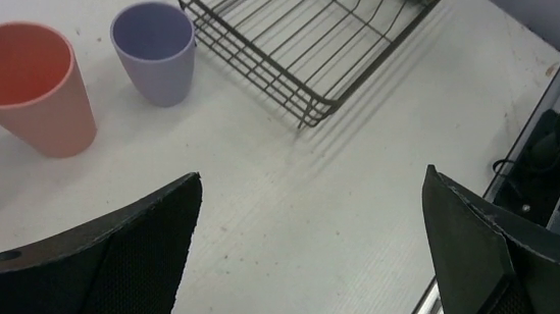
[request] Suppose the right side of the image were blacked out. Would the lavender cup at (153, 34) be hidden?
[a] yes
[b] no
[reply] b
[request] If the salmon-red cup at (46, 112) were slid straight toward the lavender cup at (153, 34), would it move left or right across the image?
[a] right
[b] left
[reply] a
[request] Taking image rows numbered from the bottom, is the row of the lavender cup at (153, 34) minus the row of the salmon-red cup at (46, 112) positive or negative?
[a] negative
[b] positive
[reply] b
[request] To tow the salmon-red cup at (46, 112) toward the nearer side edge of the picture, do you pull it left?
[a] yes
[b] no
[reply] a
